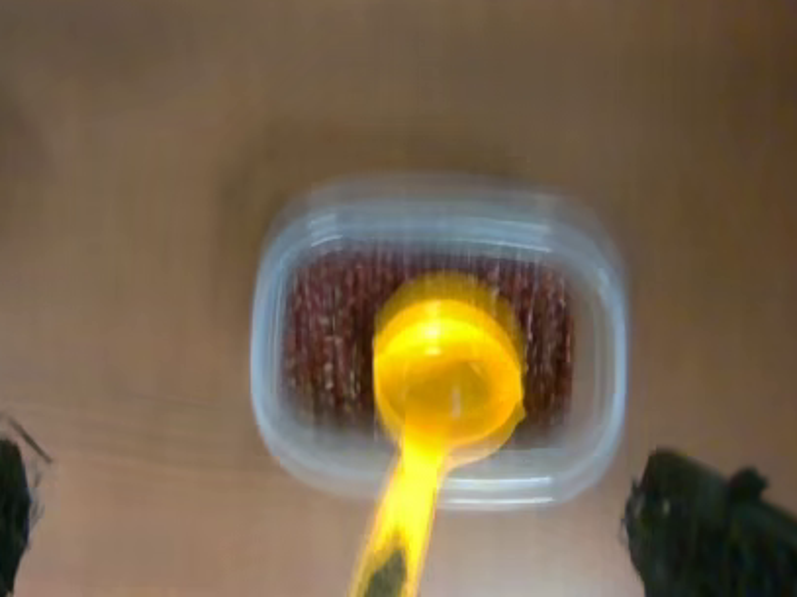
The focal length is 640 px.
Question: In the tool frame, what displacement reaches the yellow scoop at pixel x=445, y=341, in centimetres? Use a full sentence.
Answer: In the end effector's frame, the offset from the fingertips to the yellow scoop at pixel x=445, y=341 is 4.6 centimetres to the right, 8.4 centimetres down and 16.5 centimetres forward.

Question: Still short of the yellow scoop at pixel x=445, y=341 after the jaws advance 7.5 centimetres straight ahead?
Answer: Yes

